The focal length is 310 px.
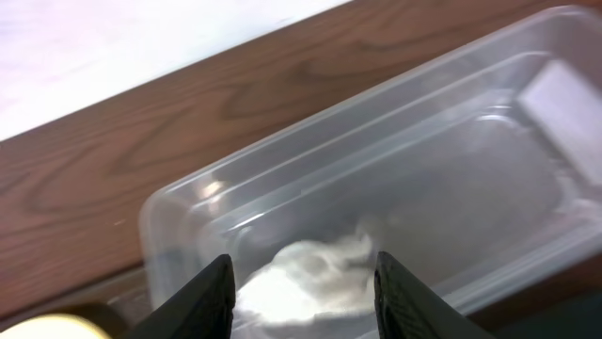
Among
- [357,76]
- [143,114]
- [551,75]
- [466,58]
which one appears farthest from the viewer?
[143,114]

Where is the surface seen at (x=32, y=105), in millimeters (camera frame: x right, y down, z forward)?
(-312, -73, 355)

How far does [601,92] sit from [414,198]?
0.466 feet

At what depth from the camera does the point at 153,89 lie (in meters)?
0.375

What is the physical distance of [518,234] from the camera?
0.233 metres

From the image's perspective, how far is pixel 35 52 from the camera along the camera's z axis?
305 millimetres

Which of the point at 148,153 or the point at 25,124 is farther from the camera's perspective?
the point at 25,124

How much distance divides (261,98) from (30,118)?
287 mm

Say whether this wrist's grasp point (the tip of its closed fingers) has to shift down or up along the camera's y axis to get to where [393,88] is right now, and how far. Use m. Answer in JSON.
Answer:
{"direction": "up", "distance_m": 0.090}

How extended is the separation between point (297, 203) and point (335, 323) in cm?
10.3

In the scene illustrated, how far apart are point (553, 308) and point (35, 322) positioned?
1.358 feet

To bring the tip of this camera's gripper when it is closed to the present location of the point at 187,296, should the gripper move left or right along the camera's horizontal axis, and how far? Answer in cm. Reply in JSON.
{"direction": "left", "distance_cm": 2.4}

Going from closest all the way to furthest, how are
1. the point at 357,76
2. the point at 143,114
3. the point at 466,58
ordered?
the point at 466,58 → the point at 357,76 → the point at 143,114

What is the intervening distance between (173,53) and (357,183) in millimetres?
264

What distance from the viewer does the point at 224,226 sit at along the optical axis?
0.882ft

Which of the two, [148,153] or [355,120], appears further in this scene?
[148,153]

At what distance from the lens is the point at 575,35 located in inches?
7.96

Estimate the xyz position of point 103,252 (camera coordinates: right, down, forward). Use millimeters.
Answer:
(-192, 83, 299)

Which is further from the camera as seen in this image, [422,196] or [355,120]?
[422,196]

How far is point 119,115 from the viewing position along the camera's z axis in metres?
0.368

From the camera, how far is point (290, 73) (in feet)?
1.147

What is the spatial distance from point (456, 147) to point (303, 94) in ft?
0.533

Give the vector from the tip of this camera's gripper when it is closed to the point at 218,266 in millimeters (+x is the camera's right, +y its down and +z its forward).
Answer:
(-21, -8, -12)

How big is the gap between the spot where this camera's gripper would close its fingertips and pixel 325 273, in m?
0.143

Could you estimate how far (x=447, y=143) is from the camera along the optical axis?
0.894ft

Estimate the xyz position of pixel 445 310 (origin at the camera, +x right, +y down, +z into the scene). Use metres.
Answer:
(0.029, 0.028, 0.060)

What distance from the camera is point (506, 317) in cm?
22.2
